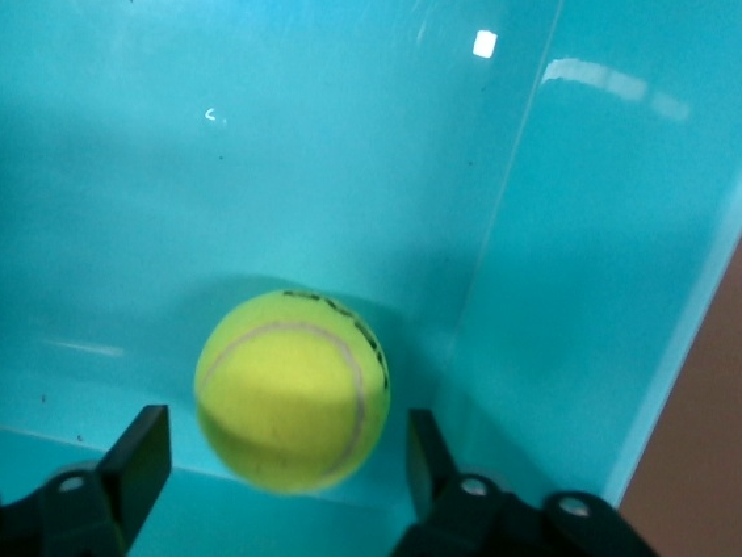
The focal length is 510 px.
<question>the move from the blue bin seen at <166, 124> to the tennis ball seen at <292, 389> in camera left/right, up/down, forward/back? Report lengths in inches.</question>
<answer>1.9 inches right; 3.4 inches down; 1.4 inches back</answer>
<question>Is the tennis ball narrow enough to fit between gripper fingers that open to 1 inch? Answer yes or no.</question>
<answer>no</answer>
